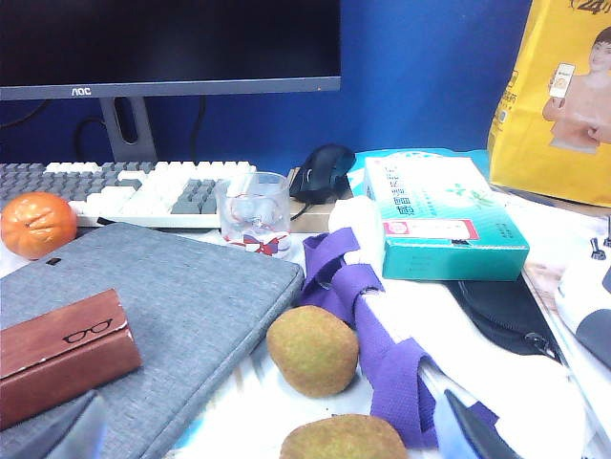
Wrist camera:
Estimate the depth separation of the spot at (x=22, y=186) relative to the spot at (x=564, y=439).
a. 36.4 centimetres
b. 68.2 centimetres
c. 127.5 centimetres
d. 238.4 centimetres
a
Can you tell how far the spot at (x=591, y=43) is from the camera?
a. 44.5 centimetres
b. 69.1 centimetres
a
Between the spot at (x=535, y=159) and the spot at (x=564, y=439), how far is it?
a. 37.5 centimetres
b. 59.0 centimetres
c. 92.7 centimetres
a
